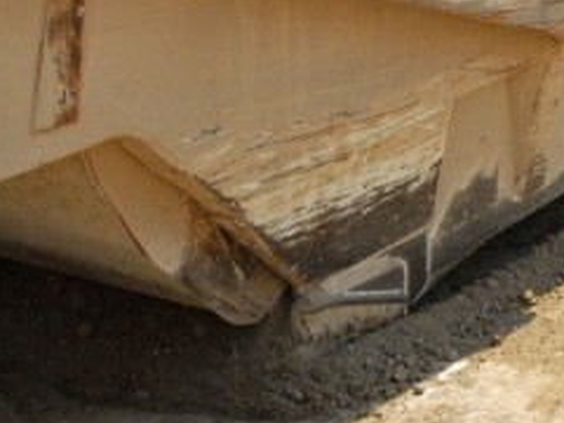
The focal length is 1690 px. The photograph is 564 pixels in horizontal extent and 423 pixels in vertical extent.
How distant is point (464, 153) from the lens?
4.08m

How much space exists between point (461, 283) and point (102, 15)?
68.2 inches

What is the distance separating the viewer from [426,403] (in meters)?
3.75

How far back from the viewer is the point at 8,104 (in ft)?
9.15

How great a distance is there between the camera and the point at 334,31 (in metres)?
3.43

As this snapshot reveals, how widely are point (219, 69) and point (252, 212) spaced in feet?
1.12

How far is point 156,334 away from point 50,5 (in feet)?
4.05

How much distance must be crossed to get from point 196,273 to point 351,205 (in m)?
0.43

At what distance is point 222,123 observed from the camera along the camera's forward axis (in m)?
3.23

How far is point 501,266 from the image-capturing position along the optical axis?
4476 mm

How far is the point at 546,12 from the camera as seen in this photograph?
3900 millimetres

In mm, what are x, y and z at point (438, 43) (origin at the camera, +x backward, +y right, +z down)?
(-3724, 345, -371)

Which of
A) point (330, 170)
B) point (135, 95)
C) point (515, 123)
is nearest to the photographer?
point (135, 95)

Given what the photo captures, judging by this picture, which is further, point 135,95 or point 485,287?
point 485,287

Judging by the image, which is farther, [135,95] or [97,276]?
[97,276]

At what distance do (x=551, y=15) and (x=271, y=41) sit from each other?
0.92 metres

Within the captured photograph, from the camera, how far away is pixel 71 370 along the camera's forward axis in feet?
12.8

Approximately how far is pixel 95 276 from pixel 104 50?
82cm

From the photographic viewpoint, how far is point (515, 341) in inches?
160

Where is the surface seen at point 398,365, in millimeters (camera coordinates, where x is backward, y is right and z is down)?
(-3873, 265, 350)

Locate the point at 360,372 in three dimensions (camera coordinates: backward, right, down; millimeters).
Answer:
(-3813, 177, 360)

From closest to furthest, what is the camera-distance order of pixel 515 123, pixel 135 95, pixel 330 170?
pixel 135 95, pixel 330 170, pixel 515 123
